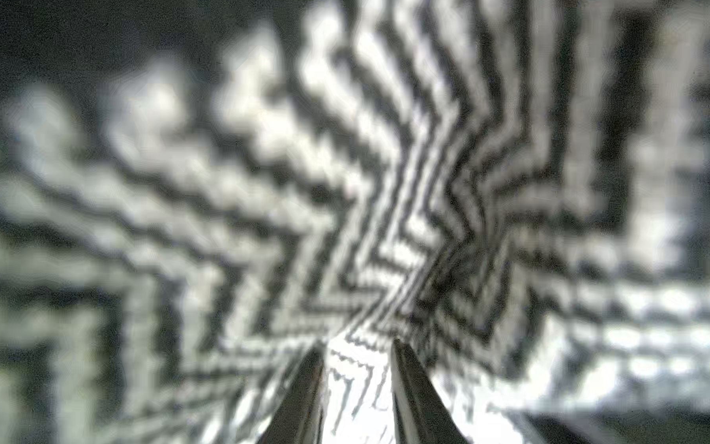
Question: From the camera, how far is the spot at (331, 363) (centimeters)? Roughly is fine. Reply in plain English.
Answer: Depth: 11cm.

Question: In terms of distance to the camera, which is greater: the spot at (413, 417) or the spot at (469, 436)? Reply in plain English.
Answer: That would be the spot at (469, 436).

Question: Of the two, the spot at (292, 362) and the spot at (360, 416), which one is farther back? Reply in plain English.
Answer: Probably the spot at (360, 416).

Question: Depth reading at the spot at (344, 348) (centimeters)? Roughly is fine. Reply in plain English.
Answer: Roughly 11cm.

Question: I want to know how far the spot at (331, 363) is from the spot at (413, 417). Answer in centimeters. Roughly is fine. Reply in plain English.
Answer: They're about 4cm apart.

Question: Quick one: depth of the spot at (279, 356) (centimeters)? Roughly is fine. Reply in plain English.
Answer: About 9cm.

